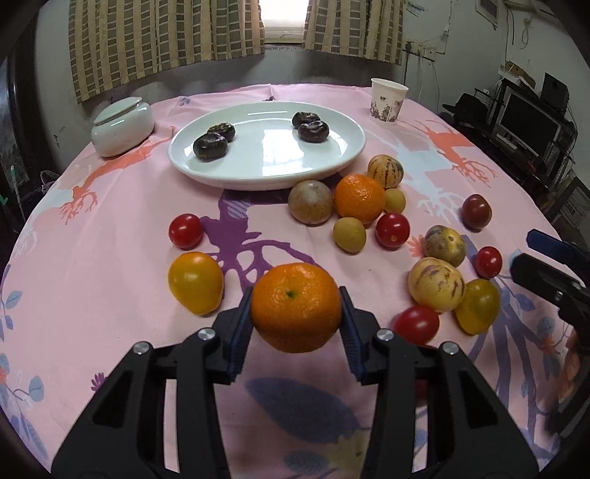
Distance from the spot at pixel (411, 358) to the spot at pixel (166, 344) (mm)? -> 146
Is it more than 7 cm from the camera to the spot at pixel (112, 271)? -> yes
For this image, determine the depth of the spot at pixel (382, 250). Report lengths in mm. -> 182
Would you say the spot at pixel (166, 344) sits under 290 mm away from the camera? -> yes
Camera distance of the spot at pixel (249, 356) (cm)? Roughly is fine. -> 13
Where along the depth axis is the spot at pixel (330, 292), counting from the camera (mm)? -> 99
